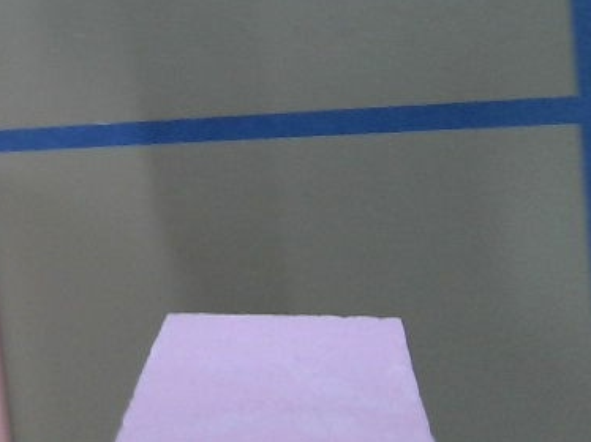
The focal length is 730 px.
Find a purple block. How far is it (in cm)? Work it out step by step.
Location: (252, 404)
Opposite edges: (130, 406), (422, 406)
Size in the image = 422 - 130 = 292 px
Real size ≈ 4.5 cm
Distance = focal length × real size / size in the image = 730 × 4.5 / 292 = 11.2 cm
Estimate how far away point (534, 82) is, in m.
0.27
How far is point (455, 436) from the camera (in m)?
0.28
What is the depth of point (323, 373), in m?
0.12
